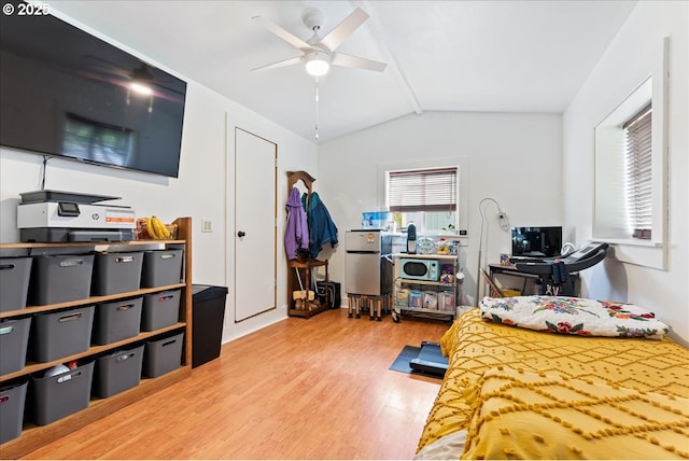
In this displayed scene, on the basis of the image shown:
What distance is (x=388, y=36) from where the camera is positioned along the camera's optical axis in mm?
2457

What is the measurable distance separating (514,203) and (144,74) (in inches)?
155

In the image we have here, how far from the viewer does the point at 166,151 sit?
8.23ft

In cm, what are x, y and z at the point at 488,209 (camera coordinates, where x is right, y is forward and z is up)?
(181, 389, 26)

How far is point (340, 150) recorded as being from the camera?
4.67m

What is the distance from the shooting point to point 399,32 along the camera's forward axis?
7.87 feet

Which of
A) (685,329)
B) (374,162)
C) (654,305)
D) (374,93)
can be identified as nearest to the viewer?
(685,329)

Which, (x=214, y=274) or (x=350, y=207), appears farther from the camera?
(x=350, y=207)

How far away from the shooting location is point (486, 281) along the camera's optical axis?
3850 millimetres

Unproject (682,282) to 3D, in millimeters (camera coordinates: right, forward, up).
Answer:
(1514, 1386, -234)

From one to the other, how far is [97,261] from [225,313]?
1.37 m

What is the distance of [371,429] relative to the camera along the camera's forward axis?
170 centimetres

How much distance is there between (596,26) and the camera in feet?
6.78

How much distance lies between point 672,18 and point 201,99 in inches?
127

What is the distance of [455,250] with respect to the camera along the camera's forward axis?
376cm

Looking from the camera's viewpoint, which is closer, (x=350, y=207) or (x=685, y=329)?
(x=685, y=329)

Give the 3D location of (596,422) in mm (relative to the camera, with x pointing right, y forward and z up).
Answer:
(451, 551, -343)

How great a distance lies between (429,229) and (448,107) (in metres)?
1.60

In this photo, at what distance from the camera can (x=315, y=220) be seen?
4.35 meters

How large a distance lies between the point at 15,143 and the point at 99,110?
49 cm

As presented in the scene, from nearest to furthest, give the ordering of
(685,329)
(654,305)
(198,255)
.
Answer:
(685,329) → (654,305) → (198,255)

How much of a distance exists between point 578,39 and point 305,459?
10.4ft

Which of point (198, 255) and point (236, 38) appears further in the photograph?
point (198, 255)
